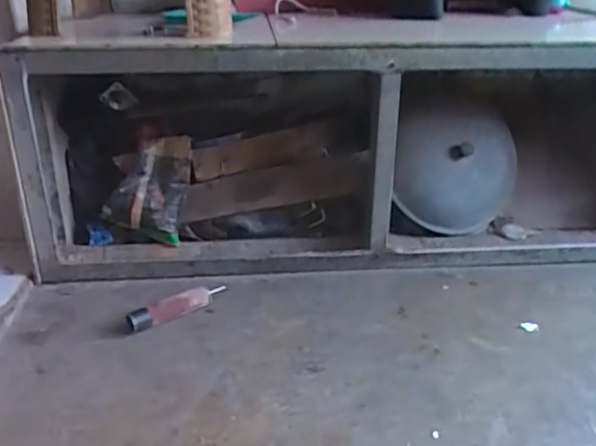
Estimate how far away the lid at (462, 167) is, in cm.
114.3
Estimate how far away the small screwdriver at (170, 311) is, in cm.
97.9
